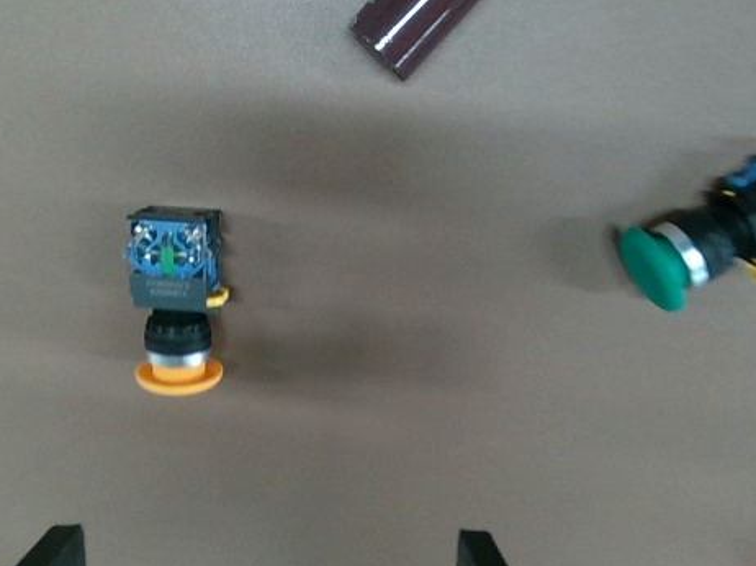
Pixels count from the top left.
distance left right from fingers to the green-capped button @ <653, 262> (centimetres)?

right: 14.5

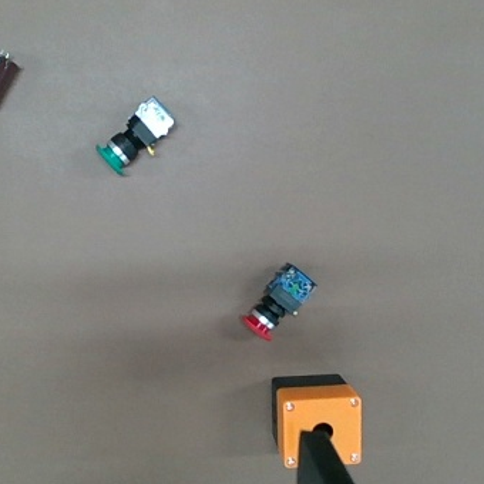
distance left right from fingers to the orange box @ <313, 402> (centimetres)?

right: 14.9

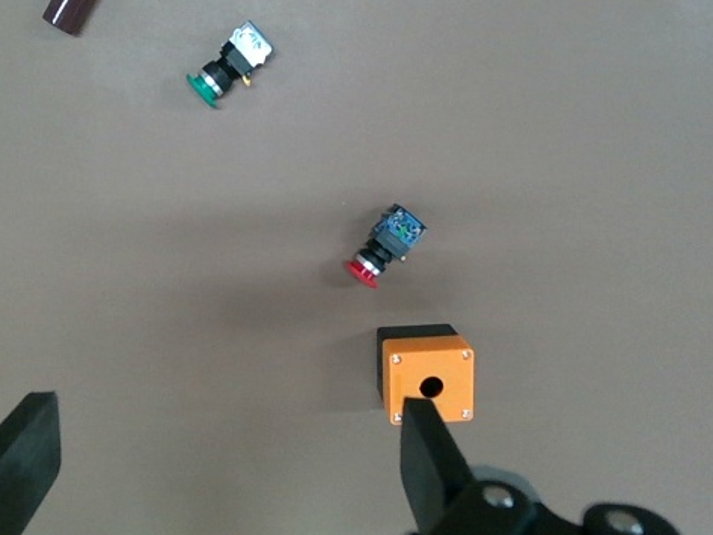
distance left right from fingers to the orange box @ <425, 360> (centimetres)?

right: 15.3

